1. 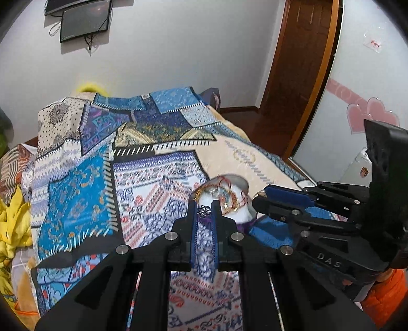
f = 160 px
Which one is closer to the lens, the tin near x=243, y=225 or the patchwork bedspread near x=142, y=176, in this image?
Of the tin near x=243, y=225 and the patchwork bedspread near x=142, y=176, the camera is closer to the tin.
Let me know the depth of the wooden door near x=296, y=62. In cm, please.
Relative to the camera, the wooden door near x=296, y=62 sits at a depth of 134.9 centimeters.
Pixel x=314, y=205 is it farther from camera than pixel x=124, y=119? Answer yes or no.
No.
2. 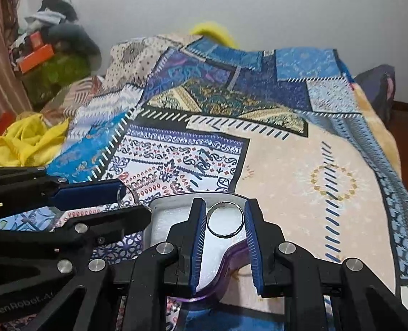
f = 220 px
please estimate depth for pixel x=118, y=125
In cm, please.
From where the picture was taken, pixel x=118, y=125 is about 30.8 centimeters away.
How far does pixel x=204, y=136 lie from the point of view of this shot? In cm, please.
From the viewpoint of this photo, pixel x=204, y=136 is 27.9 centimeters away.
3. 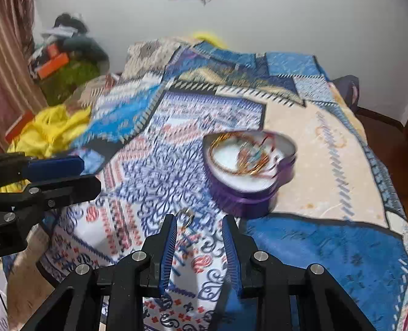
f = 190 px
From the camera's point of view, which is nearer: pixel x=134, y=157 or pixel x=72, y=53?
Between pixel x=134, y=157 and pixel x=72, y=53, the lens is nearest to pixel x=134, y=157.
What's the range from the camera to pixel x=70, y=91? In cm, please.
The distance between the camera and pixel x=70, y=91 comes out to 119.3 centimeters.
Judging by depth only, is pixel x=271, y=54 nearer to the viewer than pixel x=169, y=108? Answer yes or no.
No.
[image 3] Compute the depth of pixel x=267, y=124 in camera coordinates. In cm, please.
The distance from the camera to pixel x=267, y=124 is 26.2 centimeters.
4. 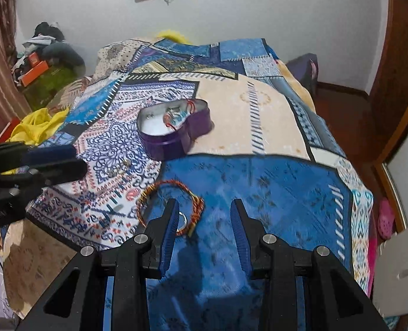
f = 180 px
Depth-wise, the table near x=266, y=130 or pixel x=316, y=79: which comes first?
The table near x=266, y=130 and pixel x=316, y=79 differ in depth, and the closer of them is the table near x=266, y=130.
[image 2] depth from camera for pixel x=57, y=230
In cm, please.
The camera sees pixel x=57, y=230 at a depth of 9.2 centimeters.
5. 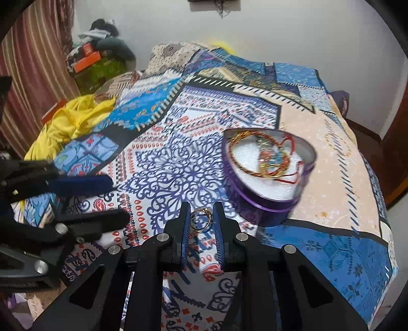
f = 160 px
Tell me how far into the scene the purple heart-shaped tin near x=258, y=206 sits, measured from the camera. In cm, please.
From the viewpoint of this photo, the purple heart-shaped tin near x=258, y=206 is 10.2 centimeters away.
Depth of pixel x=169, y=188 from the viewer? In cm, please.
The camera depth at pixel x=169, y=188 is 14.7 centimeters.
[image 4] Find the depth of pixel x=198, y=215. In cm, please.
The range from the camera to pixel x=198, y=215 is 15.1 centimeters.
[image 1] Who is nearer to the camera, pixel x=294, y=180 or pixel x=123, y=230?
Measured from the camera, the closer of pixel x=294, y=180 and pixel x=123, y=230 is pixel x=123, y=230.
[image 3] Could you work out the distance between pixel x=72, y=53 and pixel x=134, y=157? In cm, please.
A string stretched from pixel x=72, y=53 to pixel x=134, y=157 would measure 161.6 centimeters.
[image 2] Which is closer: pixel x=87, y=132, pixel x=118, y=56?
For pixel x=87, y=132 versus pixel x=118, y=56, closer to the camera is pixel x=87, y=132.
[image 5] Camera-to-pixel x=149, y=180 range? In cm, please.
Looking through the camera, pixel x=149, y=180 is about 14.9 centimeters away.
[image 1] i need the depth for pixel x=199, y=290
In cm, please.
Pixel x=199, y=290 is at a depth of 14.0 centimeters.
